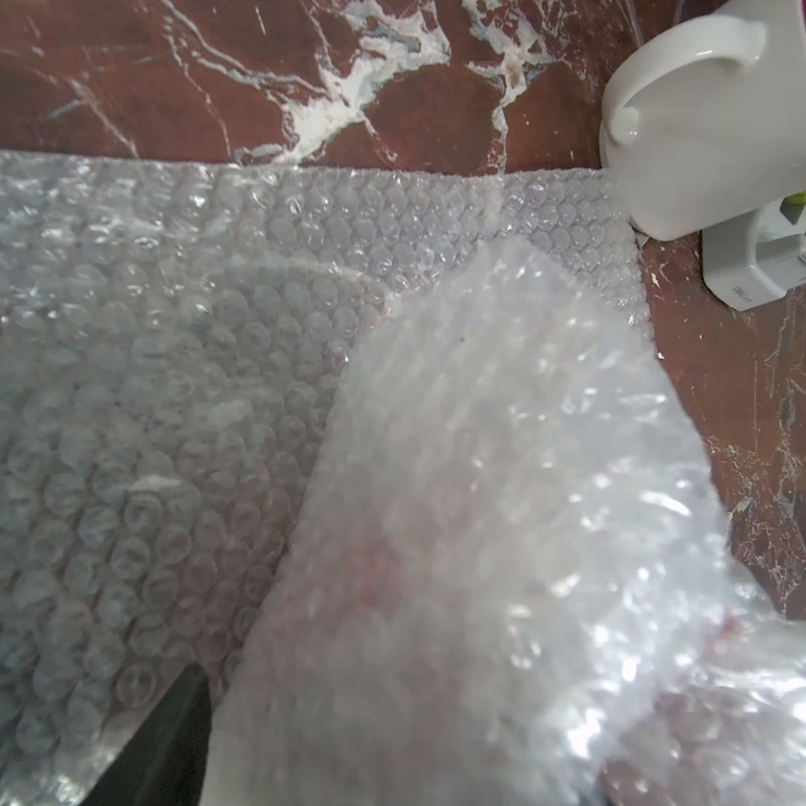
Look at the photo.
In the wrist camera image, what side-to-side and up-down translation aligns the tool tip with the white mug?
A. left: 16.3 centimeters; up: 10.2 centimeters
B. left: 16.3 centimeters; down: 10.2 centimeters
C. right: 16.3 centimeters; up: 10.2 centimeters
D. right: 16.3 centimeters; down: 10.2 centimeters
C. right: 16.3 centimeters; up: 10.2 centimeters
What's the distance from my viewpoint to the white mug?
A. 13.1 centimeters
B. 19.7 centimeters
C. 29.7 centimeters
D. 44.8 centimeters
B. 19.7 centimeters
